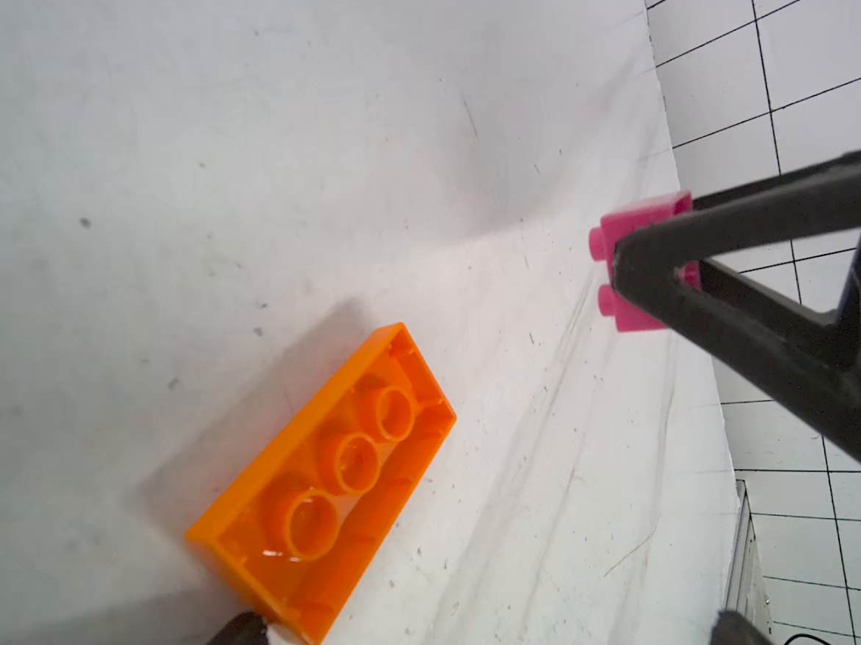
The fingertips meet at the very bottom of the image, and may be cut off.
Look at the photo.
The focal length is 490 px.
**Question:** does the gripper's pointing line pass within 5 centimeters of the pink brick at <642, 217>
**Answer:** No

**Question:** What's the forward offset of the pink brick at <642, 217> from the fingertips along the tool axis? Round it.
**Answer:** 8 centimeters

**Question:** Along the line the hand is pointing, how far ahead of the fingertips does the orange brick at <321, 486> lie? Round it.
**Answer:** 2 centimeters

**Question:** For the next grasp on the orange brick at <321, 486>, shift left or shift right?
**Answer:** Left

